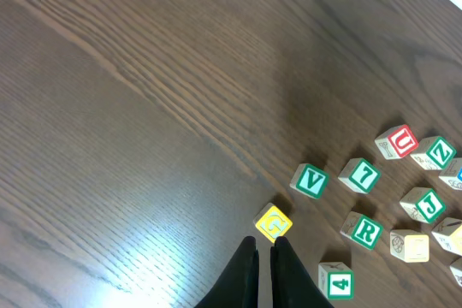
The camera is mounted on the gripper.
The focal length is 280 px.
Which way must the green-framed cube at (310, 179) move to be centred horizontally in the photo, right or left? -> Left
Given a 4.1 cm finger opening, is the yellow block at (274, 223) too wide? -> No
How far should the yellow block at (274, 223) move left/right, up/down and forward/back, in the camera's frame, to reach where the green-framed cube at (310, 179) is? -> Right by 3.9 cm, up by 4.7 cm, forward by 0.7 cm
